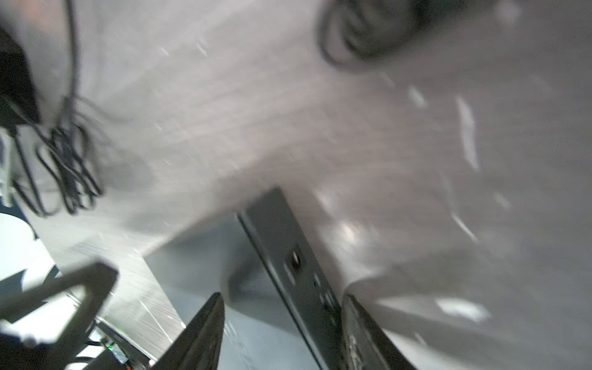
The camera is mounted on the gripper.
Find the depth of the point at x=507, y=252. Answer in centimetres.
6.0
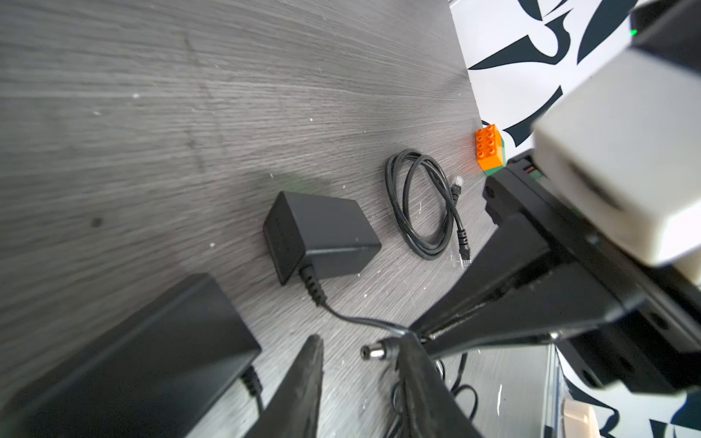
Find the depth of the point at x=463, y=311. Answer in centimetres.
11.3
